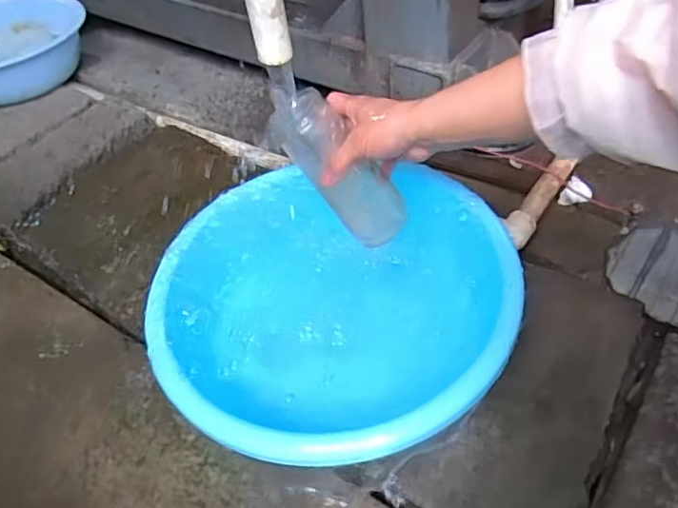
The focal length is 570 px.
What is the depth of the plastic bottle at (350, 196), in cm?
57.8
